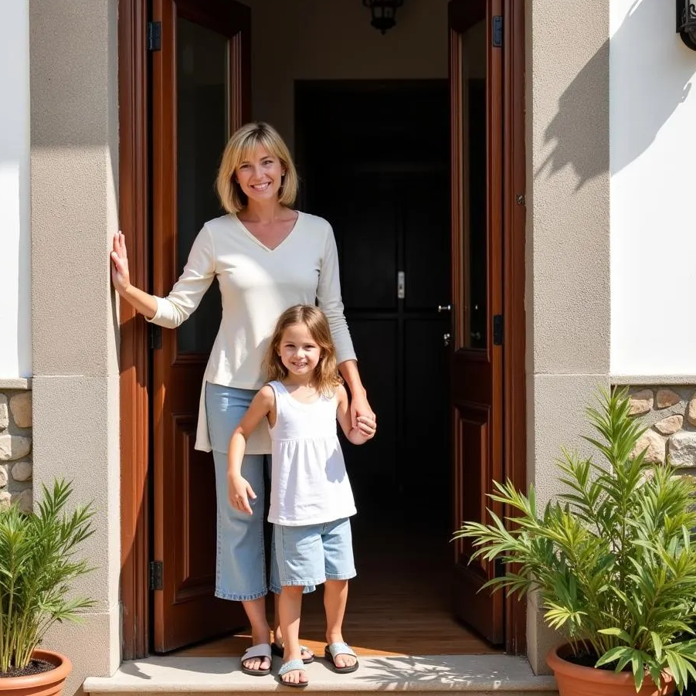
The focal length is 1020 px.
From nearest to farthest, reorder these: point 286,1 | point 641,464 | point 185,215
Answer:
point 641,464, point 185,215, point 286,1

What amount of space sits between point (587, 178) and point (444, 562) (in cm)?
234

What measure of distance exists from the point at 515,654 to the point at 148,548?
1.28 metres

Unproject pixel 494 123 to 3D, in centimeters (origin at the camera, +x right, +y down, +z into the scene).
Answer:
(49, -76, 344)

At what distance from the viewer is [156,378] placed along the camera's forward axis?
3.44m

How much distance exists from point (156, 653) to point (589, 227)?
201cm

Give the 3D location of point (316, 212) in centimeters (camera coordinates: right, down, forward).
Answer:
(-22, -93, 699)

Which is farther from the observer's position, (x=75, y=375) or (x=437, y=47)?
(x=437, y=47)

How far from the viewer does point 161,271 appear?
11.2 feet

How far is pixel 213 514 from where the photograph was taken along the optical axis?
367 cm

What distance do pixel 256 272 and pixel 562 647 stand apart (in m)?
1.50

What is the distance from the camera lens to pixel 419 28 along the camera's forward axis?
19.2 ft

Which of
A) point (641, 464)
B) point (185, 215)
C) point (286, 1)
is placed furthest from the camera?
point (286, 1)

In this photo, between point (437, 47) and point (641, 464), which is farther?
point (437, 47)

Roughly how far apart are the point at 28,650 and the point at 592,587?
1.65 m

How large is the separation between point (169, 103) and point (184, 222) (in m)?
0.43

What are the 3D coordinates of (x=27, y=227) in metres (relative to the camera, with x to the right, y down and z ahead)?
(-1.02, -0.38, 3.22)

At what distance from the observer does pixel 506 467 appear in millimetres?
3433

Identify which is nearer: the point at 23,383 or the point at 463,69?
the point at 23,383

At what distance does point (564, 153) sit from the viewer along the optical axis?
3.20 m

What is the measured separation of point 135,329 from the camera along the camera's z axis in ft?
11.1

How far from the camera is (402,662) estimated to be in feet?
11.0

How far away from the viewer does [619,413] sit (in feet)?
9.60
